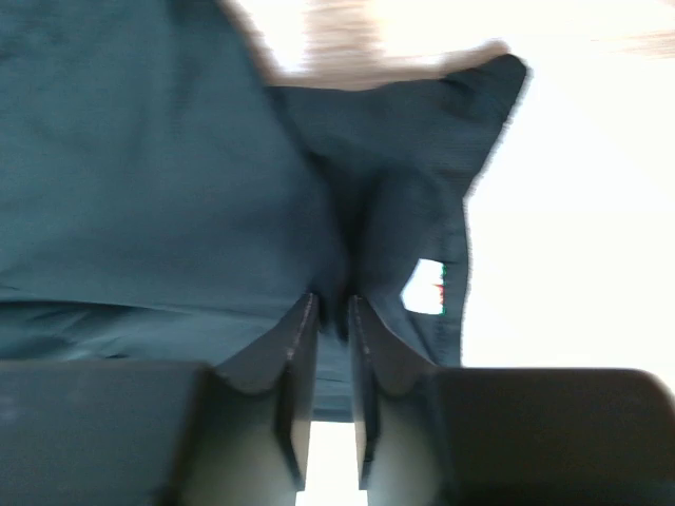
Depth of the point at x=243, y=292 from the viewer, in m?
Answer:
0.181 m
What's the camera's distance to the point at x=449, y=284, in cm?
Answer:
17.8 cm
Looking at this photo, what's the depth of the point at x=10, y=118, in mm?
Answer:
156 mm
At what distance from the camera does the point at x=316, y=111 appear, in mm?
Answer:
140 mm
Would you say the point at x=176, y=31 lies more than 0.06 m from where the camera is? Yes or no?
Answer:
yes
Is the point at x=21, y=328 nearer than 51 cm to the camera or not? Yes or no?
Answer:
yes
